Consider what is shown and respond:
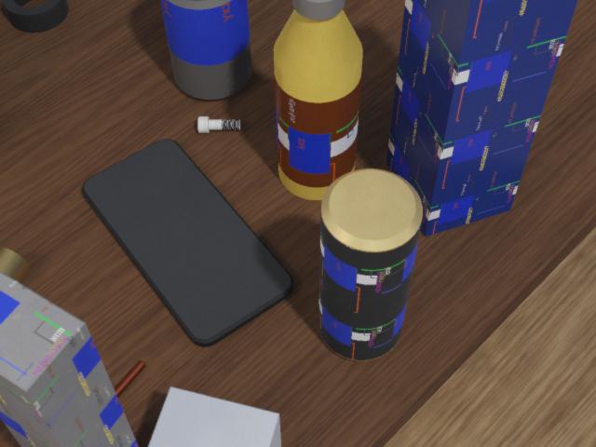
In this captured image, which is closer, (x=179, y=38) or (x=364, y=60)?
(x=179, y=38)

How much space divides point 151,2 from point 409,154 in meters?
0.286

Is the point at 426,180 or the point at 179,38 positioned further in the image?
the point at 179,38

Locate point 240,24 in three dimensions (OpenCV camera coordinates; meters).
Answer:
(-0.041, -0.141, 0.636)

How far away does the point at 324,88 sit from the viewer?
1.767ft

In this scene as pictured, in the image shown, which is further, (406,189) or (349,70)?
(349,70)

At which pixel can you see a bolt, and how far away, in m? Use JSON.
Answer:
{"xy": [216, 124], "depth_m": 0.660}

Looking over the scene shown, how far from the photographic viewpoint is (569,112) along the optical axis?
2.219ft

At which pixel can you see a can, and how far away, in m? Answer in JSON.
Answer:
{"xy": [366, 261], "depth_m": 0.461}

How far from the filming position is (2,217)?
2.054 ft

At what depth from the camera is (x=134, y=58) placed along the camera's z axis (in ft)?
2.338

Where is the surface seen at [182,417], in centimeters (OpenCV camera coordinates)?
(-6.3, 10.6, 48.8)

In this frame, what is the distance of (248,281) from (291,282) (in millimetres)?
28

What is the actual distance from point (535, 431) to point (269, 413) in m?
1.055

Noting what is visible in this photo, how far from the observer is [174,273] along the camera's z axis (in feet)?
1.933

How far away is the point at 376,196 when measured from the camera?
467 mm

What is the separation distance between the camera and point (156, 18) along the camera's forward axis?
0.738 meters

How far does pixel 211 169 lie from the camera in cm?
64.8

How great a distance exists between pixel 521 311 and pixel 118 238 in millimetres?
1094
